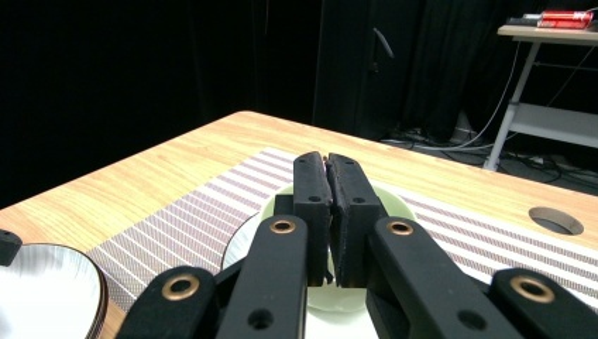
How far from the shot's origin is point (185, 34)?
1204 millimetres

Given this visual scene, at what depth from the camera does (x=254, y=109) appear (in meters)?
1.517

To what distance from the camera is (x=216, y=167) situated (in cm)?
45.2

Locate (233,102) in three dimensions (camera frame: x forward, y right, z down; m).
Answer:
(1.501, -0.316, -0.328)

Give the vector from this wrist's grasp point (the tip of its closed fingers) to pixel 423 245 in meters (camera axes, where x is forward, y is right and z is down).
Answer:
(-0.047, 0.018, 0.010)

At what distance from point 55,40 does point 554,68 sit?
2.071 meters

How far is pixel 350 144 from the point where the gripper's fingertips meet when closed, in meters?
0.413

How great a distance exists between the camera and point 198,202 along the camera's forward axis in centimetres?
37.6

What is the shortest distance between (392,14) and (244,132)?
1243 millimetres

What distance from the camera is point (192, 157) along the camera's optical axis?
479mm

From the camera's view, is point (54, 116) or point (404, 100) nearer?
point (54, 116)

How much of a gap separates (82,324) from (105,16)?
3.517ft

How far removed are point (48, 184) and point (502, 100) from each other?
6.948 feet

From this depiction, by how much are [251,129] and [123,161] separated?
8.64 inches

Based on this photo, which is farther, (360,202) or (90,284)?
(90,284)

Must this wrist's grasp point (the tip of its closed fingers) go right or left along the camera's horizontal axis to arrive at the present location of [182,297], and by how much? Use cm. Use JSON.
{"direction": "left", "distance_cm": 2.9}

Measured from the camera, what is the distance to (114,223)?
0.343 metres

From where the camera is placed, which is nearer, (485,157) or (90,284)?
(90,284)

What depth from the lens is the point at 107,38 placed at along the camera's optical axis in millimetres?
1005

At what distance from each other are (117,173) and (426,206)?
0.422 meters

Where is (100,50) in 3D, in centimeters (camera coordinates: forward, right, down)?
(99.9, -64.7, -39.2)

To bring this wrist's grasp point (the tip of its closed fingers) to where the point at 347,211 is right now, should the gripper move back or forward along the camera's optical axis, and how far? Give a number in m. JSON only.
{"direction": "back", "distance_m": 0.034}

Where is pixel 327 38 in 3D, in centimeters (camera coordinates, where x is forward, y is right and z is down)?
(135.9, 13.3, -58.0)

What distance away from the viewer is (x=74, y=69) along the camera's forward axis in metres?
0.961

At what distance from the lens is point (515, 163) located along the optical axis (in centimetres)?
174.6

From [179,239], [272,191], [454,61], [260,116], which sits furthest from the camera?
[454,61]

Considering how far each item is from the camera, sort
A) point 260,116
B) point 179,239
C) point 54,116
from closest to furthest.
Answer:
point 179,239 → point 260,116 → point 54,116
